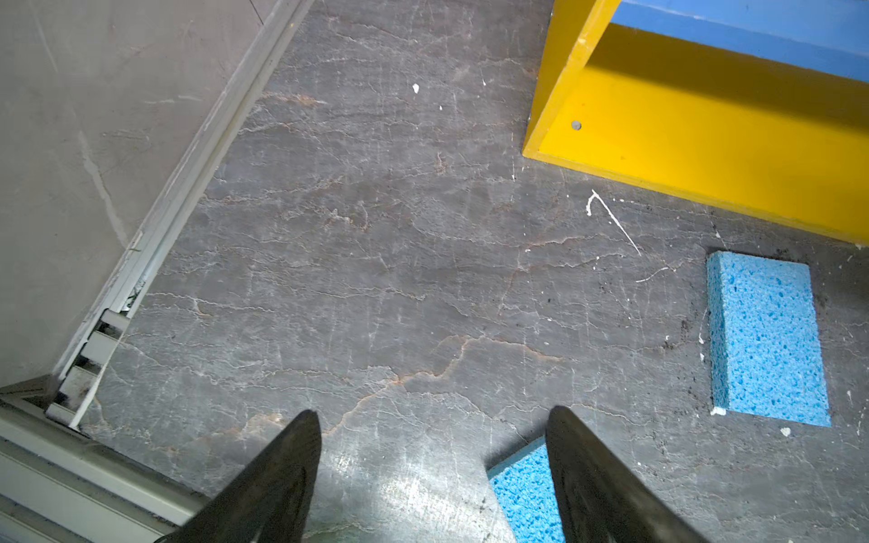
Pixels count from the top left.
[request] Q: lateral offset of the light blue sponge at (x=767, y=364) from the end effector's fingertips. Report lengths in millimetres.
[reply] 267mm to the right.
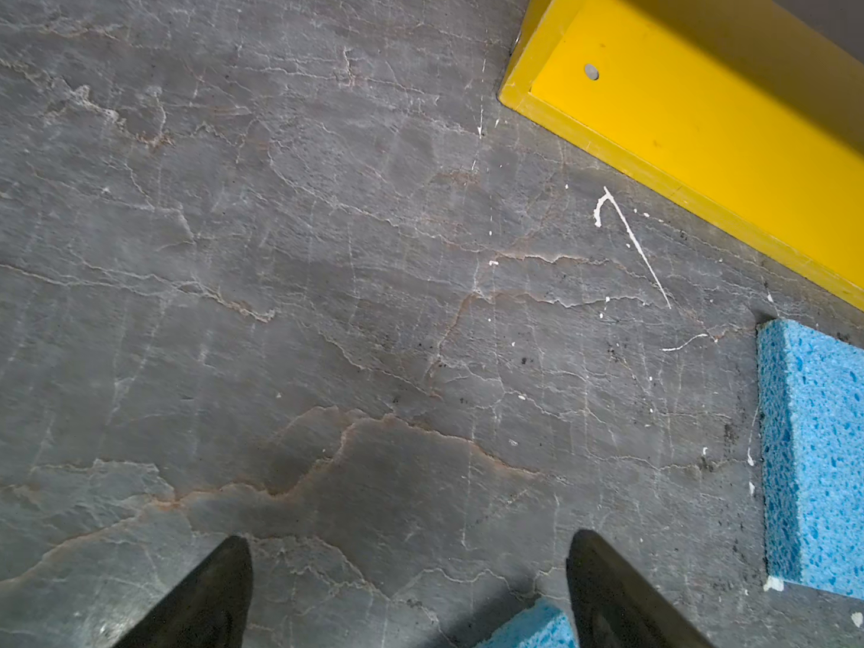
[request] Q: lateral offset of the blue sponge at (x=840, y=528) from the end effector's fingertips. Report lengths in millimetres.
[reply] 201mm to the right.
